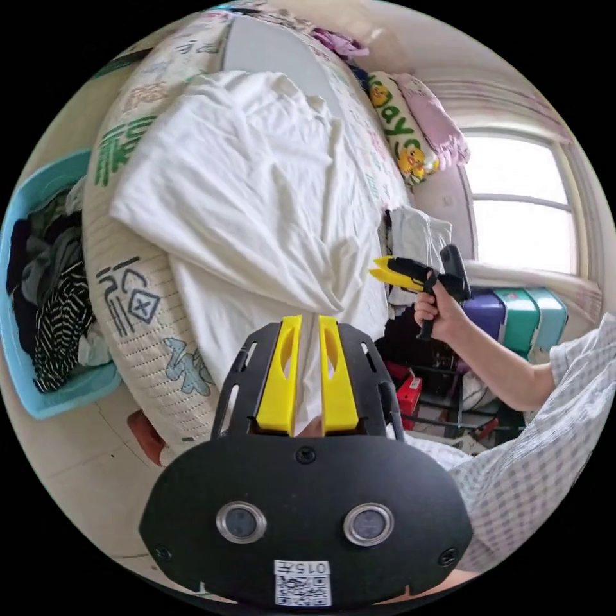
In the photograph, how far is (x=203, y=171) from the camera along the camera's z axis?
0.506 ft

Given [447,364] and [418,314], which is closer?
[418,314]

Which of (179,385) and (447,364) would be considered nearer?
(179,385)

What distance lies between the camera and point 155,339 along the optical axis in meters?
0.164

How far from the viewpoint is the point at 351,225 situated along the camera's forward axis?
432mm

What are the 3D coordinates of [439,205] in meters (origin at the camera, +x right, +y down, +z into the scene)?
(1.385, -1.177, 1.426)

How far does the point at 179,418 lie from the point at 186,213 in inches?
10.11

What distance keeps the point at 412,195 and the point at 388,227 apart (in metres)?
1.414

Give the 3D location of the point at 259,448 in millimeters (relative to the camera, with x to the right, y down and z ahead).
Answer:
(-16, 43, 47)

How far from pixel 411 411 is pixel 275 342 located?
1.431m

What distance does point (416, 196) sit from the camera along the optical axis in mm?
1526

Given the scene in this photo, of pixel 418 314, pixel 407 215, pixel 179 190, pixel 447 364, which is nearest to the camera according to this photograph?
pixel 179 190

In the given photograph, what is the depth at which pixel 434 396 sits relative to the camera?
4.705 feet

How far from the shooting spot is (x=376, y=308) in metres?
0.585

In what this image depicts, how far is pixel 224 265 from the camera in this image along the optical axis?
206 millimetres

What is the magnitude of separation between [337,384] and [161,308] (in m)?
0.208

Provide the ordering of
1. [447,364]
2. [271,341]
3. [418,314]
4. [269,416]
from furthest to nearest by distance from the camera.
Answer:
[447,364]
[418,314]
[271,341]
[269,416]

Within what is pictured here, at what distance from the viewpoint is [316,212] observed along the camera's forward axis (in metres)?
0.330

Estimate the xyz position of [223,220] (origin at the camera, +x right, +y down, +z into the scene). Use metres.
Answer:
(-0.104, -0.113, 0.186)

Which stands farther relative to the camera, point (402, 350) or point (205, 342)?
point (402, 350)

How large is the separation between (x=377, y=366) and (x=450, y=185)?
91.90 inches

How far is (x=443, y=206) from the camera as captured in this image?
1406 mm

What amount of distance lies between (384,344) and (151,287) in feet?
5.586
